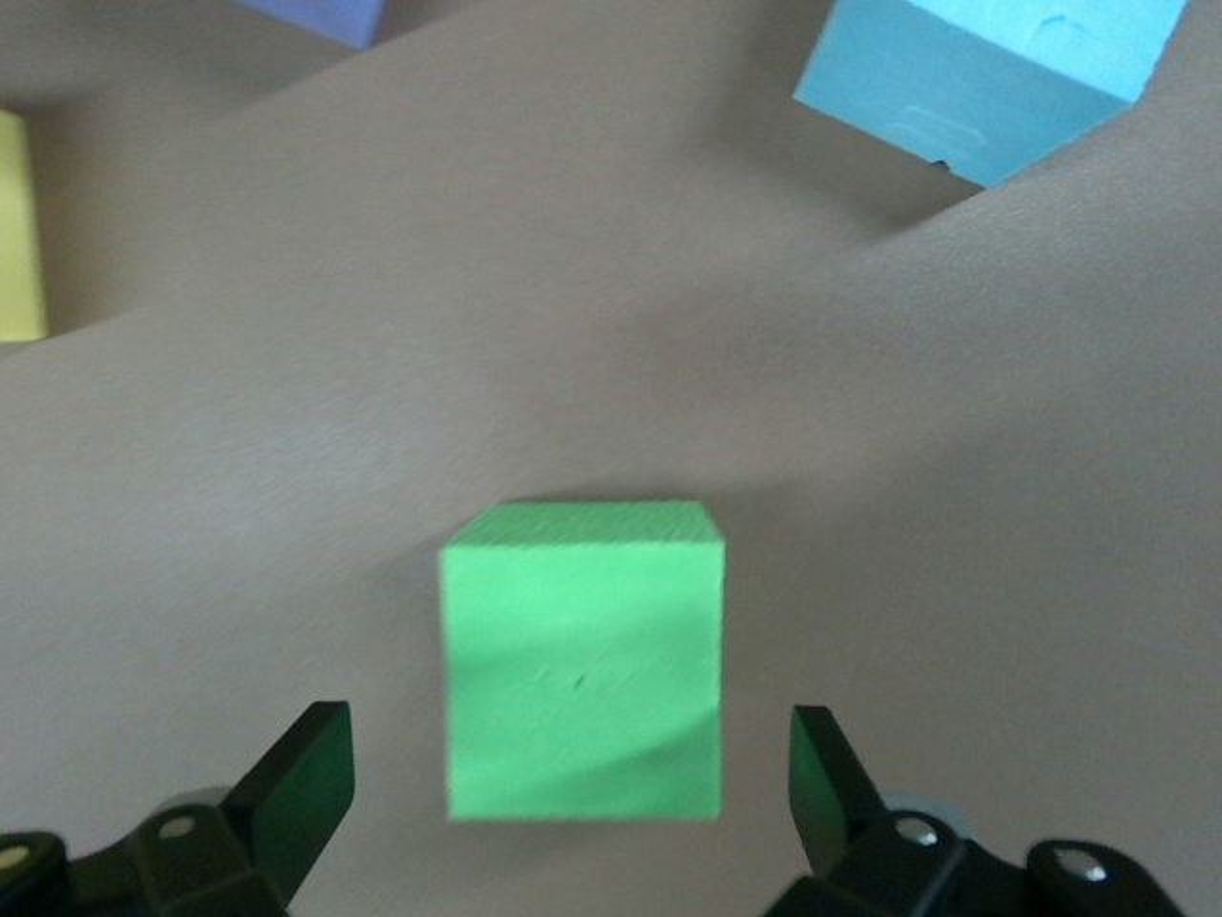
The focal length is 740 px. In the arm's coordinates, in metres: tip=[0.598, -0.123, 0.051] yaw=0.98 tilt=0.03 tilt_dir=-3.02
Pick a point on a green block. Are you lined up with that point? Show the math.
Green block: at (583, 660)
Going straight down, the gripper lands at: (570, 746)
Error right in the picture ≈ 0.003 m
Error up in the picture ≈ 0.020 m
Picture right, in the arm's axes = (cos(yaw), sin(yaw)) = (cos(0.98), sin(0.98)) = (0.557, 0.830)
Picture up, in the arm's axes = (-sin(yaw), cos(yaw)) = (-0.830, 0.557)
Move = error right × picture right + error up × picture up = 0.003 × (0.557, 0.830) + 0.020 × (-0.830, 0.557) = (-0.015, 0.014) m
Goal = tip + move = (0.598, -0.123) + (-0.015, 0.014) = (0.583, -0.109) m
Length of the move = √((-0.015)² + 0.014²) = 0.021 m
Lined up (within 0.02 m)? 0.021 ≥ 0.02, so no
